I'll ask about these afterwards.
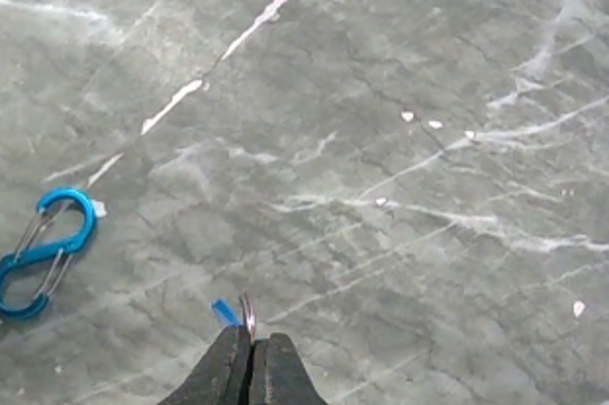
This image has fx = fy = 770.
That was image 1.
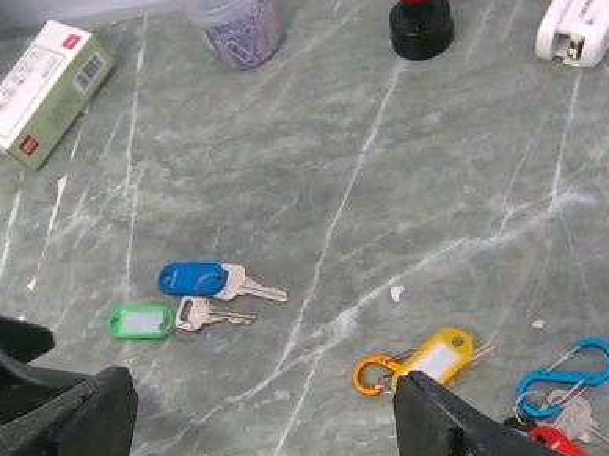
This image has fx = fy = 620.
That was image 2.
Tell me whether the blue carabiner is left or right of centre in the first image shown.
left
